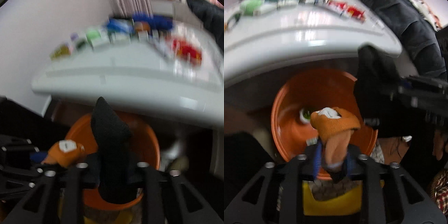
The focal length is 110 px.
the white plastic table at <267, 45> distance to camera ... 11.5 cm.
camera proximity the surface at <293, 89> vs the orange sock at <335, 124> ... The orange sock at <335, 124>.
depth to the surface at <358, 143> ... 26.3 cm.
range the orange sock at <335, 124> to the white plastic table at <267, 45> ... 16.0 cm.
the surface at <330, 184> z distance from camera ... 42.6 cm.
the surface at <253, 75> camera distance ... 11.6 cm.
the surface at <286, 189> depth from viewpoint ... 4.5 cm.
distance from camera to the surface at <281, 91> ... 19.0 cm.
